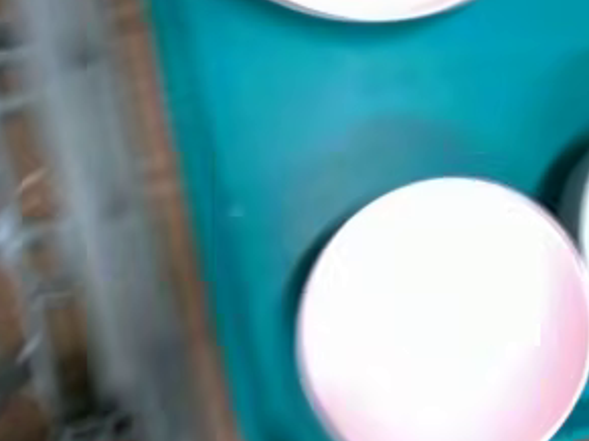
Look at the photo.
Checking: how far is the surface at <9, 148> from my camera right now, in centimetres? It's 27.6 cm away.
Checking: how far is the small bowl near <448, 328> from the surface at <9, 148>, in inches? 7.9 in
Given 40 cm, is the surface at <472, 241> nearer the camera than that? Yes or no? Yes.
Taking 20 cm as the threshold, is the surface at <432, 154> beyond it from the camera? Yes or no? Yes.
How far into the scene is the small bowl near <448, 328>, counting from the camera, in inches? Estimated at 11.5 in.
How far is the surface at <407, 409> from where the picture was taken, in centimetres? It's 27.2 cm away.
